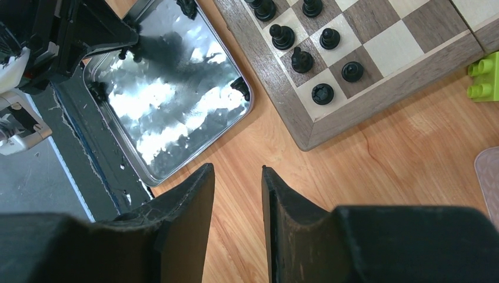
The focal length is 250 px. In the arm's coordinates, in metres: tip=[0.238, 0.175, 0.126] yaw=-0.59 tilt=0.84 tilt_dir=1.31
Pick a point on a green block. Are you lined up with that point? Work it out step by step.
Green block: at (483, 69)
Where the gripper would land, going straight down: (280, 148)
Offset right in the image ≈ 0.146 m
Offset up in the image ≈ 0.062 m
Image right, in the arm's axes = (cos(yaw), sin(yaw)) = (cos(-0.59), sin(-0.59)) = (0.831, -0.556)
Image up, in the arm's axes = (-sin(yaw), cos(yaw)) = (0.556, 0.831)
Move = offset right × image right + offset up × image up = 0.146 × (0.831, -0.556) + 0.062 × (0.556, 0.831) = (0.156, -0.030) m
Target = tip + move = (0.238, 0.175) + (0.156, -0.030) = (0.394, 0.145) m
Length of the move = √(0.156² + (-0.030)²) = 0.159 m
Lined up (within 0.02 m)? 0.159 ≥ 0.02, so no
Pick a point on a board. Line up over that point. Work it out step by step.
Board: at (408, 38)
Where the gripper would land, going straight down: (280, 148)
Offset right in the image ≈ 0.102 m
Offset up in the image ≈ 0.089 m
Image right, in the arm's axes = (cos(yaw), sin(yaw)) = (cos(-0.59), sin(-0.59)) = (0.831, -0.556)
Image up, in the arm's axes = (-sin(yaw), cos(yaw)) = (0.556, 0.831)
Move = offset right × image right + offset up × image up = 0.102 × (0.831, -0.556) + 0.089 × (0.556, 0.831) = (0.134, 0.017) m
Target = tip + move = (0.238, 0.175) + (0.134, 0.017) = (0.372, 0.192) m
Length of the move = √(0.134² + 0.017²) = 0.135 m
Lined up to begin with (within 0.02 m)? 0.135 ≥ 0.02, so no
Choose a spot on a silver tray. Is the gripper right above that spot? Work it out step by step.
Silver tray: at (173, 106)
Where the gripper would land, going straight down: (280, 148)
Offset right in the image ≈ -0.126 m
Offset up in the image ≈ 0.044 m
Image right, in the arm's axes = (cos(yaw), sin(yaw)) = (cos(-0.59), sin(-0.59)) = (0.831, -0.556)
Image up, in the arm's axes = (-sin(yaw), cos(yaw)) = (0.556, 0.831)
Move = offset right × image right + offset up × image up = -0.126 × (0.831, -0.556) + 0.044 × (0.556, 0.831) = (-0.080, 0.107) m
Target = tip + move = (0.238, 0.175) + (-0.080, 0.107) = (0.158, 0.282) m
Length of the move = √((-0.080)² + 0.107²) = 0.134 m
Lined up (within 0.02 m)? 0.134 ≥ 0.02, so no
